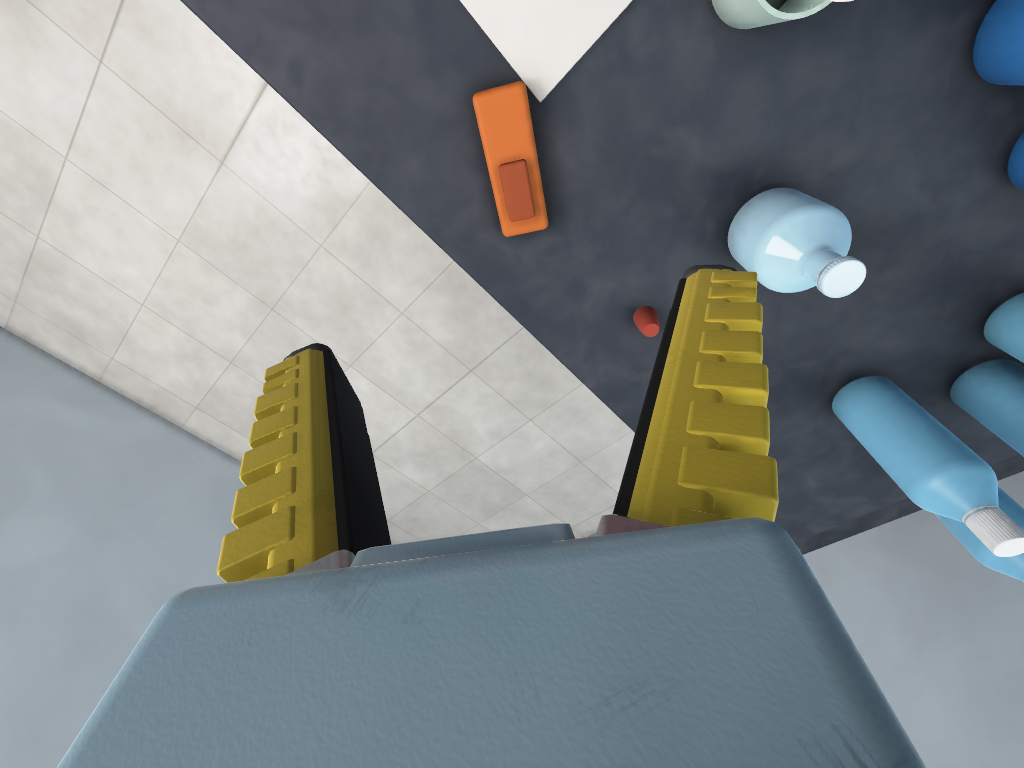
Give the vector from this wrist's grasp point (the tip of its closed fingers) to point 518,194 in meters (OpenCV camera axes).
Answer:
(0.008, -0.159, 0.252)

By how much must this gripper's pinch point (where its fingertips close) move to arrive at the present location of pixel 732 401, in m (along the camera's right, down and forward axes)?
(0.043, 0.016, -0.059)

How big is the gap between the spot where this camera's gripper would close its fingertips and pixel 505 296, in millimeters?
347

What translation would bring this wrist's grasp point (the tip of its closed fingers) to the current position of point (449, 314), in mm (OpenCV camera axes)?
(-196, -209, 1241)

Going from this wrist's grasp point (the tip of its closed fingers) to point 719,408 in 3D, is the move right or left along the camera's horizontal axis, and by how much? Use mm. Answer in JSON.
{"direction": "right", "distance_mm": 39}

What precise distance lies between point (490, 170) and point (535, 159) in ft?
0.134

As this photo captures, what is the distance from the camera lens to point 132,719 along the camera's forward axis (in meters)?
0.045

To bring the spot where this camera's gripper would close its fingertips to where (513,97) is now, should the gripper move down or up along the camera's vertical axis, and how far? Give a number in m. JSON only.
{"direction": "up", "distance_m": 0.221}

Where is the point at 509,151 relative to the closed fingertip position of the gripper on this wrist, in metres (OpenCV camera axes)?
(0.000, -0.189, 0.237)

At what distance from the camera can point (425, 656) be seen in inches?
1.72

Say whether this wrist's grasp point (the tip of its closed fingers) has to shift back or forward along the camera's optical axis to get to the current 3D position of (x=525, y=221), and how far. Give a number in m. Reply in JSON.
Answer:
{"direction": "forward", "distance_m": 0.272}

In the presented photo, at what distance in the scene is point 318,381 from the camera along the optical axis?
0.119 meters

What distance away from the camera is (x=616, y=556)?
0.048 m

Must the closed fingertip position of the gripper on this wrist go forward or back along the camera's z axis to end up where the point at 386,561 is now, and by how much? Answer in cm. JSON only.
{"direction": "back", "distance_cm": 8.0}

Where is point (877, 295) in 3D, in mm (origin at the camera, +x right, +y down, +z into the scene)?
(386, -94, 459)

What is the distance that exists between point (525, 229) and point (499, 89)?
113mm

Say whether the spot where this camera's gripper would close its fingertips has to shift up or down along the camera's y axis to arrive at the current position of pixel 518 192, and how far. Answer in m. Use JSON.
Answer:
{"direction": "up", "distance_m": 0.160}

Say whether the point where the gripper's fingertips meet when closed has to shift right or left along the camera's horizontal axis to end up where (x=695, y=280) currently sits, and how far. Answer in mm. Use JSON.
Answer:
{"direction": "right", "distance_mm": 51}

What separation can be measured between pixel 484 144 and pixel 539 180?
0.056m

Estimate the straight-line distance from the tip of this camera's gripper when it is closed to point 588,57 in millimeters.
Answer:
336
